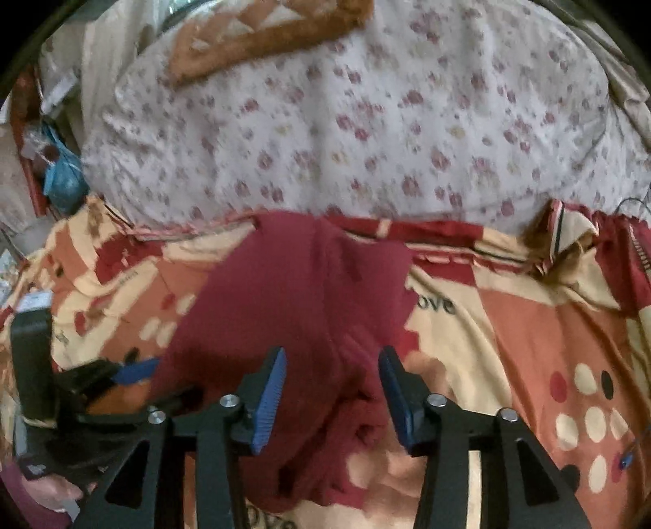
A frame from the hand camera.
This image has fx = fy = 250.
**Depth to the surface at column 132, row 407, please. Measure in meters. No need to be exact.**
0.18

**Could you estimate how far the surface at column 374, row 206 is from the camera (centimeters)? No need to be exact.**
33

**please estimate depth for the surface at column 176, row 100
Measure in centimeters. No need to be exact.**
33

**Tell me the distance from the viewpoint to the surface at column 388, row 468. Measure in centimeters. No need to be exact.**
14

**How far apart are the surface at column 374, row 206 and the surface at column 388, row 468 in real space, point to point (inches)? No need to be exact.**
12

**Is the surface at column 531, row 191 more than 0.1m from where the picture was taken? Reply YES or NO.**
YES

